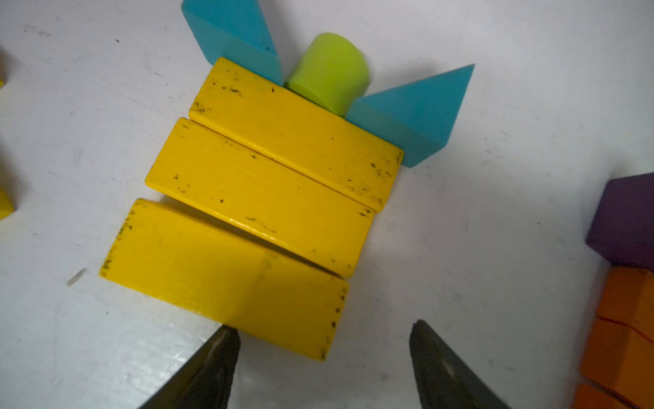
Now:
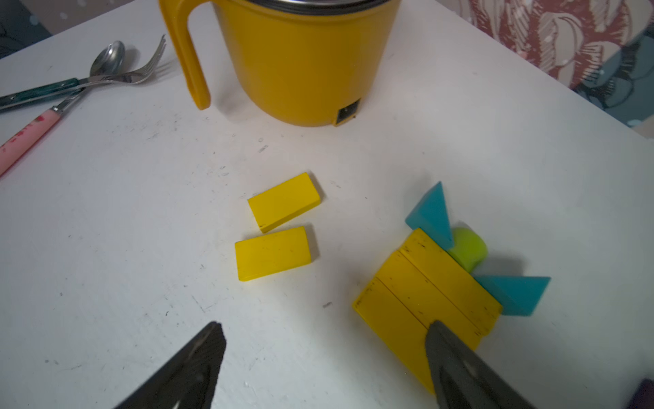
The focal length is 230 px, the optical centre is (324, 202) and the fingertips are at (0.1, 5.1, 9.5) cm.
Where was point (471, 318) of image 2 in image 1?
[350, 192]
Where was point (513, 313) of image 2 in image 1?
[421, 154]
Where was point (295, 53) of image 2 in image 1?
out of view
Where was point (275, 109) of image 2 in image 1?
out of view
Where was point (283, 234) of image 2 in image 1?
out of view
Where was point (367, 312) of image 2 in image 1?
[131, 273]
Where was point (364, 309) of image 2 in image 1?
[125, 271]
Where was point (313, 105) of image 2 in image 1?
out of view
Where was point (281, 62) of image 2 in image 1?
out of view
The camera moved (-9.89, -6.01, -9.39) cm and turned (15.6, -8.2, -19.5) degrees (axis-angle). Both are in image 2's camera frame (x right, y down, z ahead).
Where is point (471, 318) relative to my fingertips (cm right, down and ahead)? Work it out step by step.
In image 1: (350, 192)
Lens distortion: small
Corrected for the turn = (350, 192) rotated by (-15.6, 8.2, 19.5) degrees = (376, 271)
Disparity in x = 376 − 471 = -95 px
Pixels from centre = 376 − 324 = 52 px
Depth = (focal length × move right − pixels from centre × move ahead) ÷ disparity = (230 × (-9.89) − 52 × (-9.39)) ÷ (-95) = (-2274.7 − (-488.28)) ÷ (-95) = -1786.42 ÷ (-95) = 18.8 cm
Right of the camera ≈ 12.1 cm
Down from the camera ≈ 8.8 cm
Offset = (right, down, depth) − fingertips = (12.1, 8.8, 18.8) − (0.1, 5.1, 9.5) = (12.0, 3.7, 9.3) cm
If I closed now, would that point be between the fingertips? no
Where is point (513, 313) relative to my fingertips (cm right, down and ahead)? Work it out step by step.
In image 1: (421, 154)
Lens distortion: small, but non-square pixels can throw off triangulation
Depth by eye ≈ 18.9 cm
Right of the camera ≈ 15.6 cm
Down from the camera ≈ 8.5 cm
Offset = (right, down, depth) − fingertips = (15.6, 8.5, 18.9) − (0.1, 5.1, 9.5) = (15.5, 3.4, 9.4) cm
If I closed now, would that point be between the fingertips? no
